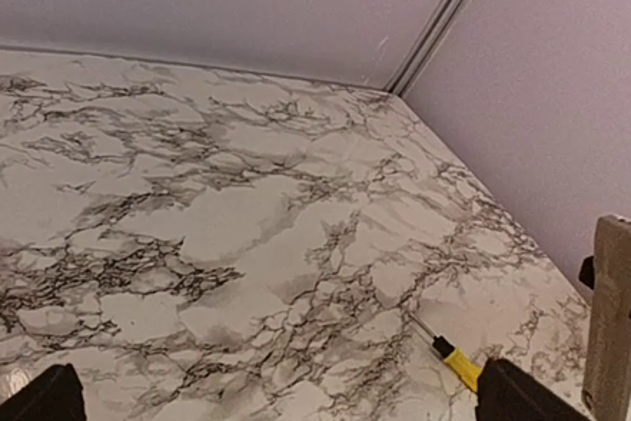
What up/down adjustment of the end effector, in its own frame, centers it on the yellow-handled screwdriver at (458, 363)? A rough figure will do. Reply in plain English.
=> For the arm to point straight at the yellow-handled screwdriver at (458, 363), its up/down shift in the gripper's own frame is 26 cm down.
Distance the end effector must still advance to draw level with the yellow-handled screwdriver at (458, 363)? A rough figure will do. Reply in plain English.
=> Counting only the direction the gripper points, the yellow-handled screwdriver at (458, 363) is ahead of the jaw tips by 22 cm.
